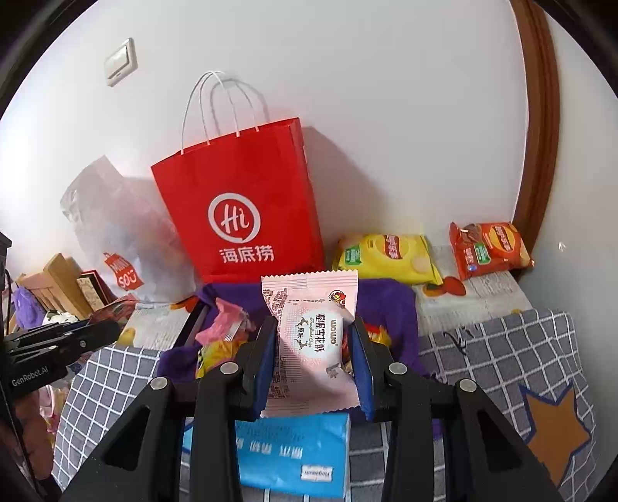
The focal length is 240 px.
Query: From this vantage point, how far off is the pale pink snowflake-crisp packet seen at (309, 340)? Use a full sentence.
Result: Along the camera's viewing axis, the pale pink snowflake-crisp packet seen at (309, 340) is 10.0 cm out.
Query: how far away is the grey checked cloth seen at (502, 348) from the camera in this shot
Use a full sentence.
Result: Seen from the camera, the grey checked cloth seen at (502, 348) lies at a depth of 24.2 cm.
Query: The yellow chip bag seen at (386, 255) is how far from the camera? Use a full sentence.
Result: From the lens, the yellow chip bag seen at (386, 255) is about 39.1 cm away.
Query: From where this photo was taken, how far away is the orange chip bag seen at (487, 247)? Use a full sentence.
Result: The orange chip bag seen at (487, 247) has a depth from the camera of 36.6 cm.
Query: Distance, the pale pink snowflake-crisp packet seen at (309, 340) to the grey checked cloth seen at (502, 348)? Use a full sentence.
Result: The actual distance between the pale pink snowflake-crisp packet seen at (309, 340) and the grey checked cloth seen at (502, 348) is close to 31.7 cm.
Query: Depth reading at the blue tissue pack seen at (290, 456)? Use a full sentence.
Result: From the lens, the blue tissue pack seen at (290, 456) is about 15.6 cm away.
